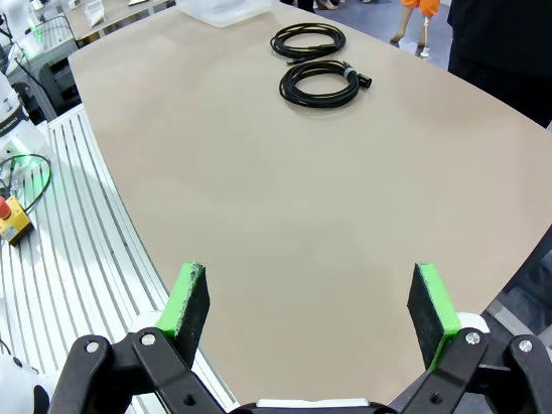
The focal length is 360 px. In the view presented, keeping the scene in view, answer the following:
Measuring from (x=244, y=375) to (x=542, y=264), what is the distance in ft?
4.48

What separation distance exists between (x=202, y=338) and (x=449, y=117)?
0.47 m

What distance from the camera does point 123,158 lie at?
0.55 meters

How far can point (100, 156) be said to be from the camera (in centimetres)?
81.6

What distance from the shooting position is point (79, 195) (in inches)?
28.98

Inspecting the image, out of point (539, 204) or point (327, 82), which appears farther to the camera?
point (327, 82)

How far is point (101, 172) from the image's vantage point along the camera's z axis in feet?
2.54

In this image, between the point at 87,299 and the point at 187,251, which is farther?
the point at 87,299

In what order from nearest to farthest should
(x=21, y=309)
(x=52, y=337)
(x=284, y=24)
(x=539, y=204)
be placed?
(x=539, y=204)
(x=52, y=337)
(x=21, y=309)
(x=284, y=24)

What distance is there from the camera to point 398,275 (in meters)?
0.36

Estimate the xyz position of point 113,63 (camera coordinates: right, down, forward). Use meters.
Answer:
(-0.421, -0.365, 0.823)

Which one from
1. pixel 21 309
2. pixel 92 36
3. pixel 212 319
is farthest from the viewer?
pixel 92 36

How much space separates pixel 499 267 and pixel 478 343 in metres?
0.33

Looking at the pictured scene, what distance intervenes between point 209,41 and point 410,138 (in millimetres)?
553

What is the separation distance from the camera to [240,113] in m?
0.58

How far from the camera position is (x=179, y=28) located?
2.934 ft

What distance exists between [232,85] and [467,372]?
0.64 m

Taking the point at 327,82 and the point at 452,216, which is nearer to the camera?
the point at 452,216

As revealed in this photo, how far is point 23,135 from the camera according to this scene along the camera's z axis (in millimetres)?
806

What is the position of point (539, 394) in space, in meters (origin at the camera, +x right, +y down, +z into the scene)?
(0.064, 0.046, 0.064)

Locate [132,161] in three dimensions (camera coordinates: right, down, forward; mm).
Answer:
(-227, -71, 544)

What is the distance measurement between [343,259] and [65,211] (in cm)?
63.0

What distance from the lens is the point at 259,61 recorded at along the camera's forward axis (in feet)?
2.28
